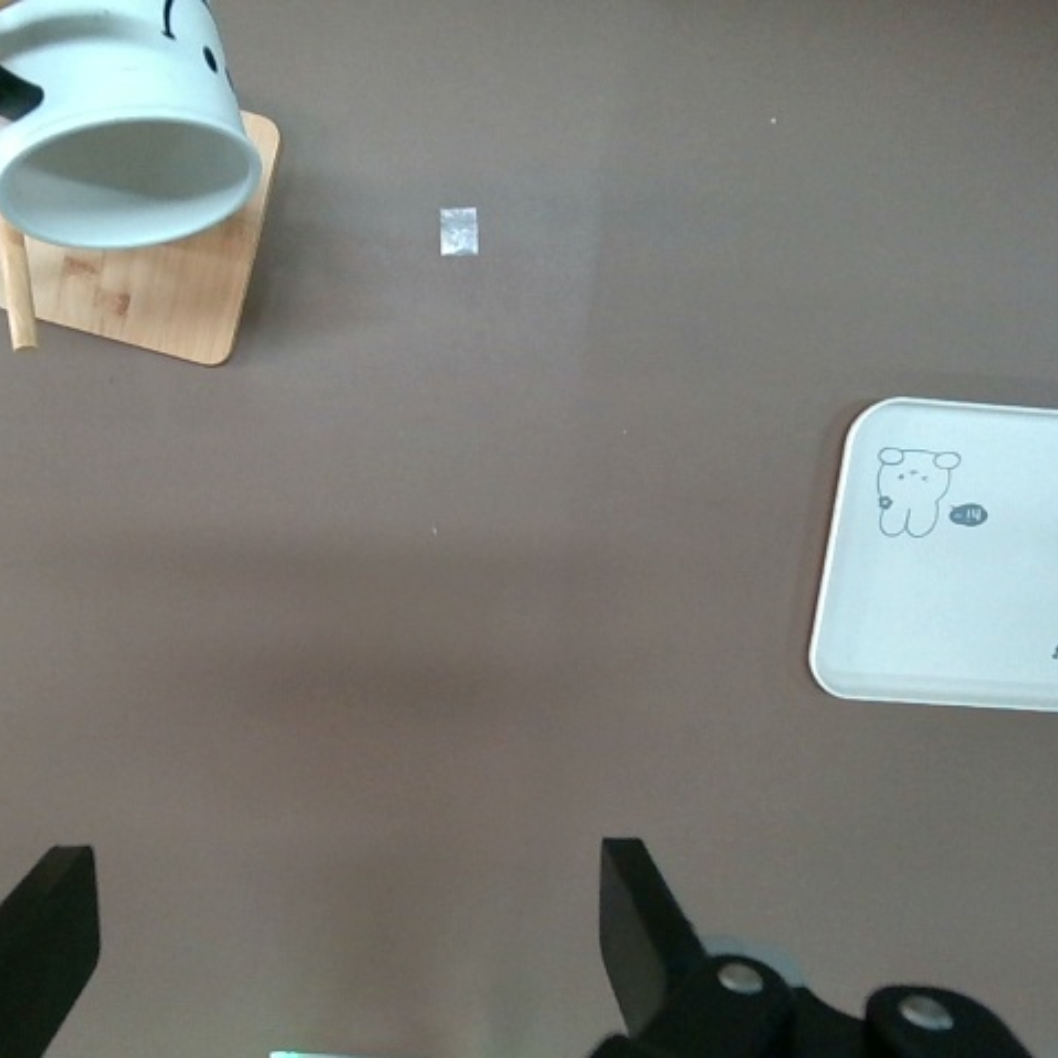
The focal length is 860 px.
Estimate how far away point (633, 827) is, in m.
0.65
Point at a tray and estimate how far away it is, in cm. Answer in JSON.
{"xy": [962, 596], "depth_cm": 61.5}
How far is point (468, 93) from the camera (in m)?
0.54
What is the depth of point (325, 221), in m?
0.55
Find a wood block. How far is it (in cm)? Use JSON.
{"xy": [168, 298], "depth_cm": 55.4}
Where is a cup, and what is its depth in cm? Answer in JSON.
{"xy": [104, 98], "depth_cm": 26.7}
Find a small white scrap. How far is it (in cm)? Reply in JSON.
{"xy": [457, 221], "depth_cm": 55.6}
